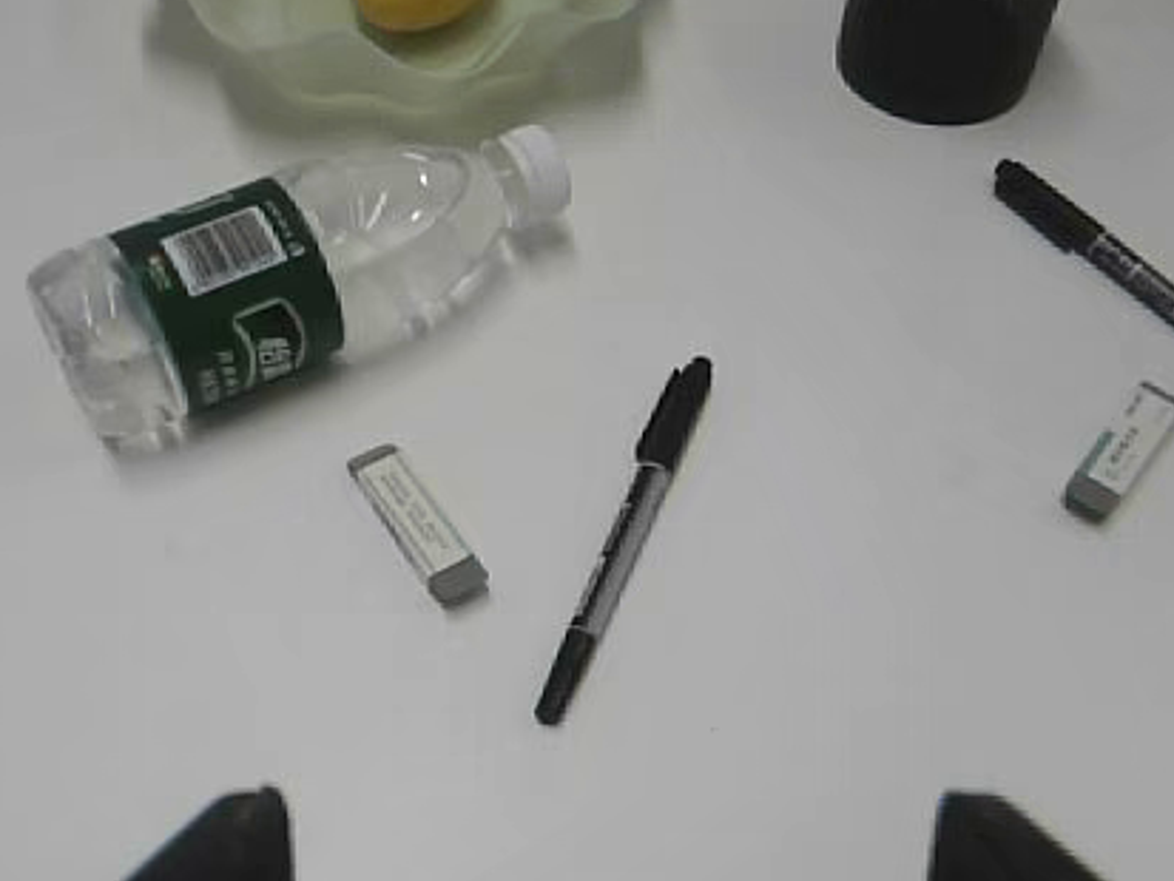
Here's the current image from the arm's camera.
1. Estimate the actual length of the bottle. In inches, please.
approx. 6.8 inches
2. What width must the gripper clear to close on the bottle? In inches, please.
approx. 2.2 inches
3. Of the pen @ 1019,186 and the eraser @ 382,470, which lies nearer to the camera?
the eraser
